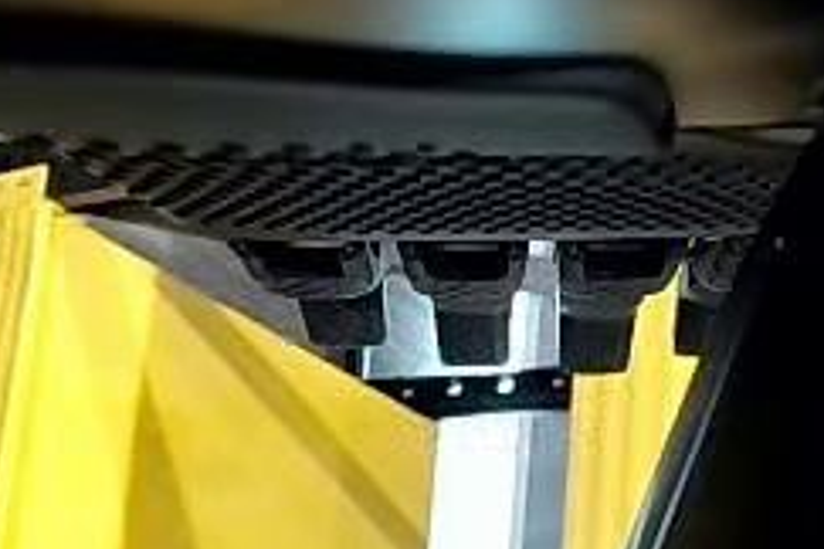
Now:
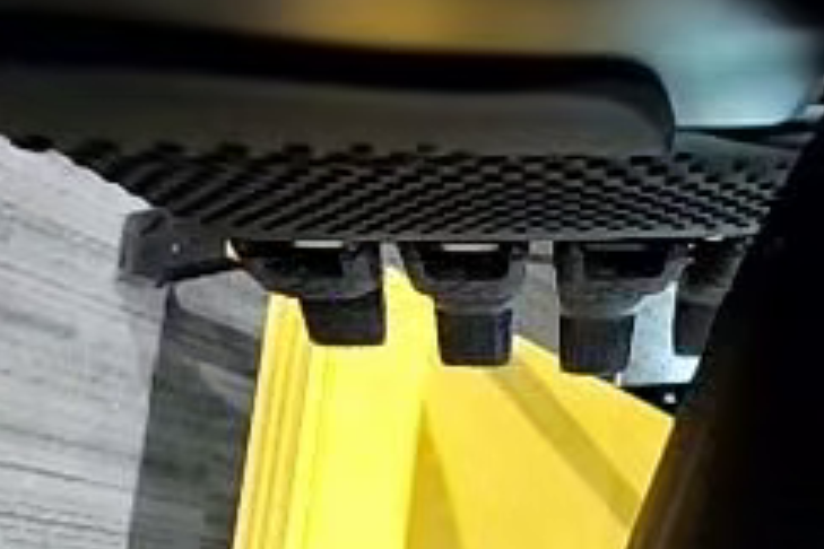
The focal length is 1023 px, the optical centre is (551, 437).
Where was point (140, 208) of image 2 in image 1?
out of view
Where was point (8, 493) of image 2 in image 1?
out of view
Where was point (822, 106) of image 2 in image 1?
on the gripper
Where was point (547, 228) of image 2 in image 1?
on the gripper
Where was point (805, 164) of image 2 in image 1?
on the gripper
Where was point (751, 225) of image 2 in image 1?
on the gripper
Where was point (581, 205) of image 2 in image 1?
on the gripper
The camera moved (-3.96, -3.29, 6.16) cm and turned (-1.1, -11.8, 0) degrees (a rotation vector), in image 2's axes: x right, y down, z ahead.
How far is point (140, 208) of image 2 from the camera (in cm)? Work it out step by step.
Match in image 1: out of view, so can't triangulate
Estimated depth ≈ 65.8 cm
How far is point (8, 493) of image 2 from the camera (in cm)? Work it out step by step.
Match in image 1: out of view, so can't triangulate
Estimated depth ≈ 58.8 cm
